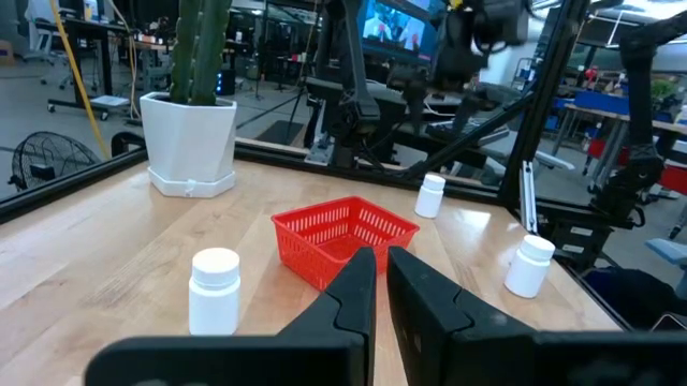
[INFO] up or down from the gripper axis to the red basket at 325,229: down
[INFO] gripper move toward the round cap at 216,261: left by 115mm, down by 88mm, forward by 147mm
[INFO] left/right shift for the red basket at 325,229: left by 39mm
